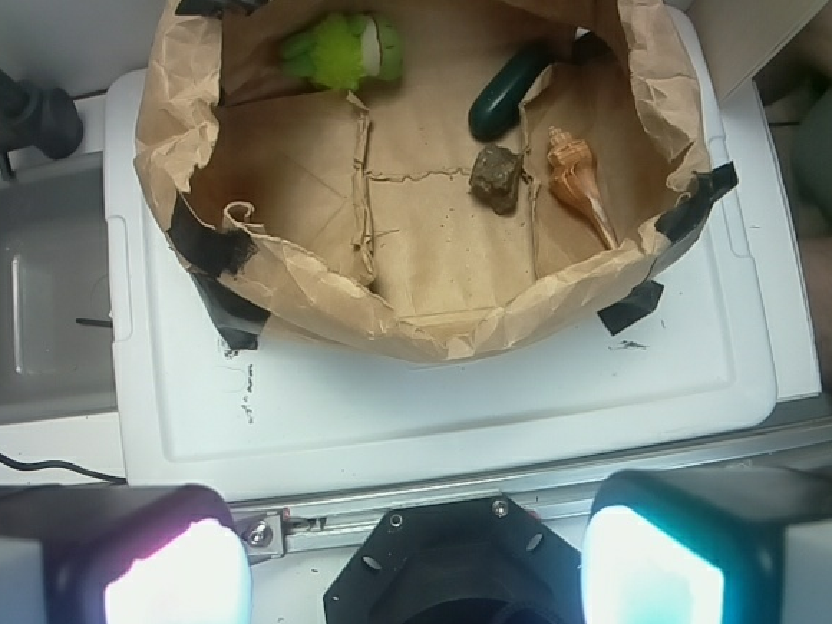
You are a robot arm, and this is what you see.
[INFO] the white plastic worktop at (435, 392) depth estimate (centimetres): 29.0
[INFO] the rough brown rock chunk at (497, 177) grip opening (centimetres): 2.8
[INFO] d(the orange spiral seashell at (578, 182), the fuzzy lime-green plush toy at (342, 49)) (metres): 0.159
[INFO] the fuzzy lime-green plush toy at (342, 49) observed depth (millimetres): 267
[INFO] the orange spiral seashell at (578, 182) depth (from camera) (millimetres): 278
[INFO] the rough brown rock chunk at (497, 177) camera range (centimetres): 27.3
